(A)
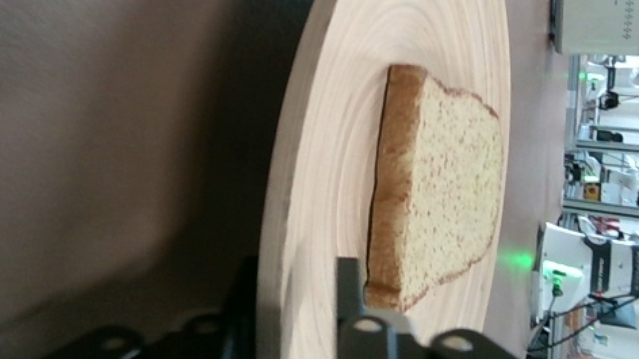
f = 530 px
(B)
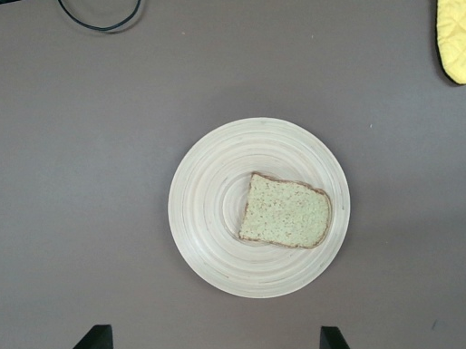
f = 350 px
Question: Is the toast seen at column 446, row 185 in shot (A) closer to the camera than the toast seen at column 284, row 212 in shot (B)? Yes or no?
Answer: Yes.

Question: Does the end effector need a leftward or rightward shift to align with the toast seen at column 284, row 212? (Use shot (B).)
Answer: Right.

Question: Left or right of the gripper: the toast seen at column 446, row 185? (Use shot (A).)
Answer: Right.

